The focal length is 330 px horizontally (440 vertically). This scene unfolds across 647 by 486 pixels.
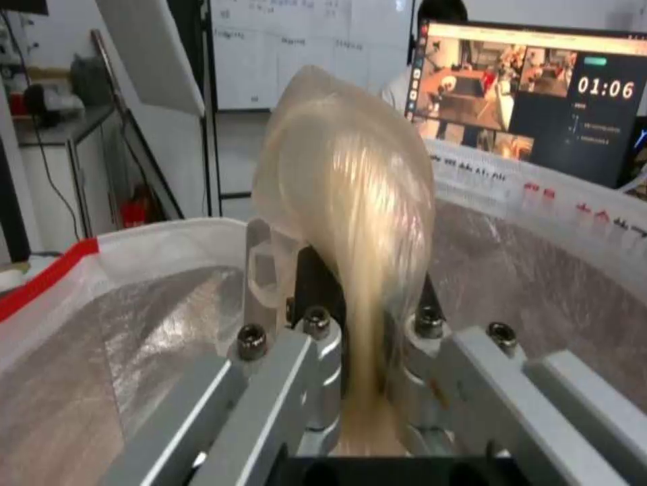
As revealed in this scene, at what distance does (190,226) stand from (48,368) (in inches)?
3.99

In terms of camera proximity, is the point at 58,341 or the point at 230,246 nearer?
the point at 58,341

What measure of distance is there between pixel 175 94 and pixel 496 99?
4.203 feet

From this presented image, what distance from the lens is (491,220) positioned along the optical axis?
0.718ft

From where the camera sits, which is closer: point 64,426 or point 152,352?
point 64,426

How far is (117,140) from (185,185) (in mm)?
553

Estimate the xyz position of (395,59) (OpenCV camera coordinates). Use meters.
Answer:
(0.606, -1.162, 2.784)

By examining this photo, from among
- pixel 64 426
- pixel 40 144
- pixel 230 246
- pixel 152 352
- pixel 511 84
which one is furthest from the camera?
pixel 40 144

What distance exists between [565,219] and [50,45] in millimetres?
2796

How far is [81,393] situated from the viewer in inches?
7.18

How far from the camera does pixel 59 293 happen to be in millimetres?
183

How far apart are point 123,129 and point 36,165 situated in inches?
39.31

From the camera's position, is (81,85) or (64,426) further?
(81,85)

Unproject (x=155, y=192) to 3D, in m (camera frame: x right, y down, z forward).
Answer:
(-1.254, -0.274, 2.421)

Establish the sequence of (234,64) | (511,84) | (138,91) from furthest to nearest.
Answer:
(234,64), (138,91), (511,84)

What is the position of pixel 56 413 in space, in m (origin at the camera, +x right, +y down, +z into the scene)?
(-0.140, 0.068, 0.171)

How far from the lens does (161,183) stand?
8.196 ft

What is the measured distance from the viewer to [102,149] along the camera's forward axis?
1885 millimetres

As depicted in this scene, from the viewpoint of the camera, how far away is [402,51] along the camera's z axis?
2782 mm

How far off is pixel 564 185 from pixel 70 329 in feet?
0.978

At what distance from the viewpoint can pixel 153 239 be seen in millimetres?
224

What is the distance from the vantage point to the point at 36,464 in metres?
0.155

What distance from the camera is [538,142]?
100.5 cm
